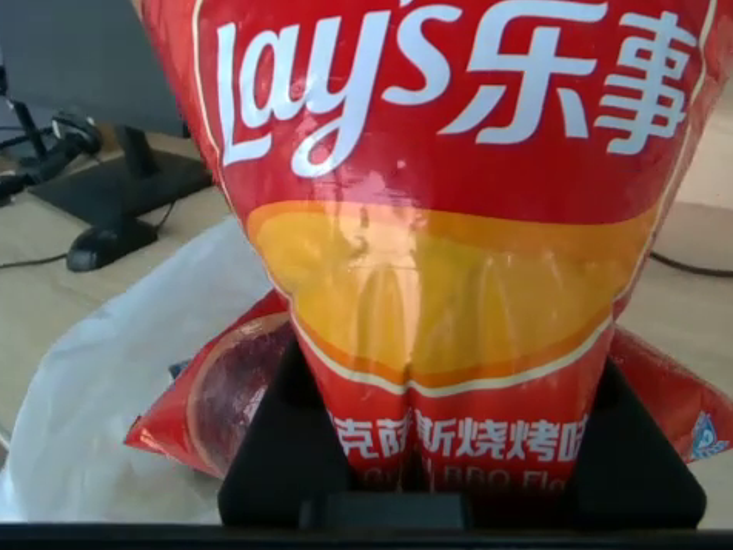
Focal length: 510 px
> Less than 1 inch between the lens and the chip bag at [442, 228]? Yes or no?
no
> camera to the spot at pixel [704, 439] distance pls
Round it. Don't use digits.
four inches
> How far is the spot at pixel [10, 20] from me, looking through this camera? Round it. Don't use digits.
twenty-six inches
> Estimate the distance from the camera to the spot at pixel [713, 301]. Round it. Don't use digits.
thirteen inches
